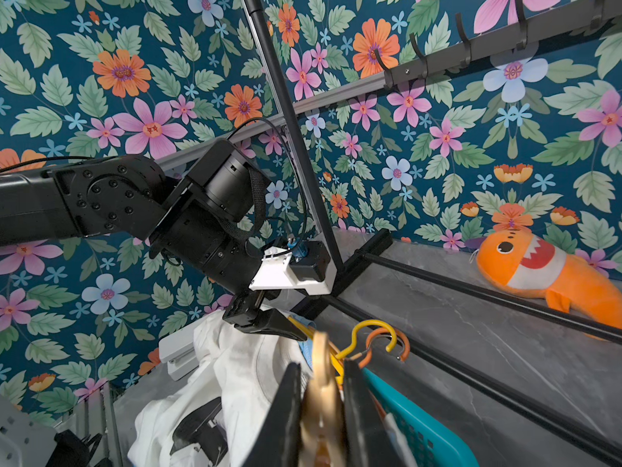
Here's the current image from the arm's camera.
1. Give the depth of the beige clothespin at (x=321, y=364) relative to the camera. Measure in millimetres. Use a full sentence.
The depth at the beige clothespin at (x=321, y=364) is 81 mm.
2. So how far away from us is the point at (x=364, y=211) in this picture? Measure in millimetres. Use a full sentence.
The depth of the point at (x=364, y=211) is 797 mm.
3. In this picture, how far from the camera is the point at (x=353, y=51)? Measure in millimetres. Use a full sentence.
The distance from the camera to the point at (x=353, y=51) is 575 mm.
